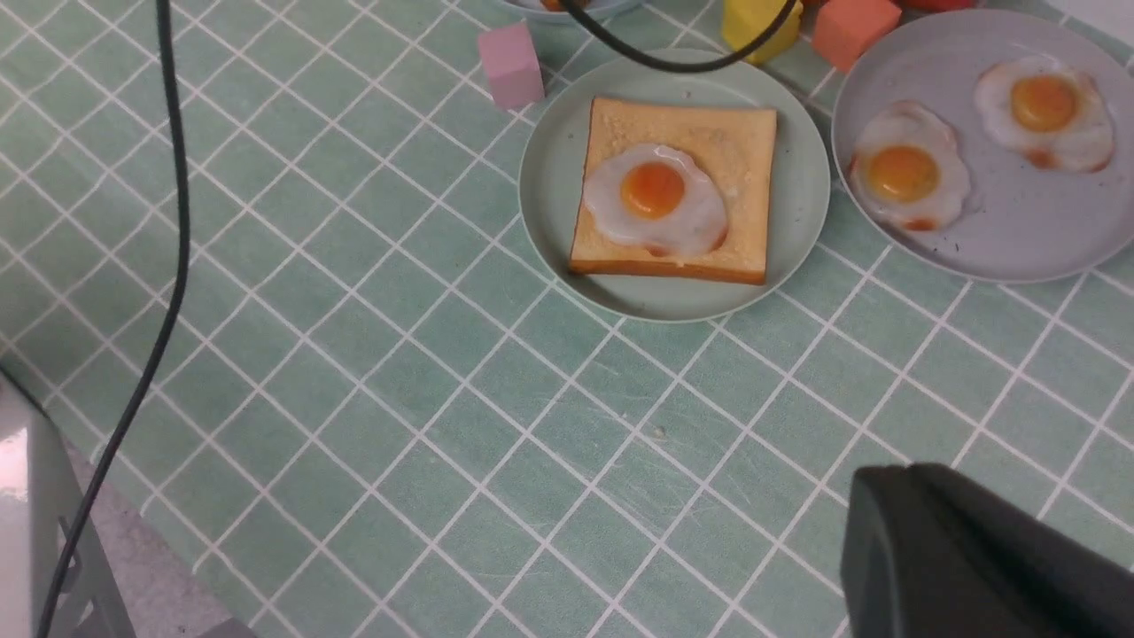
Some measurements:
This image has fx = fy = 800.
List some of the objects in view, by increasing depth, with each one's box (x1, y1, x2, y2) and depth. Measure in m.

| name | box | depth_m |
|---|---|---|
| gray plate | [832, 10, 1134, 283] | 0.475 |
| fried egg | [583, 144, 728, 257] | 0.476 |
| fried egg | [849, 101, 971, 231] | 0.485 |
| fried egg | [974, 56, 1115, 173] | 0.488 |
| toast slice | [569, 97, 777, 285] | 0.493 |
| pink block | [478, 22, 545, 110] | 0.512 |
| green plate | [519, 59, 830, 323] | 0.520 |

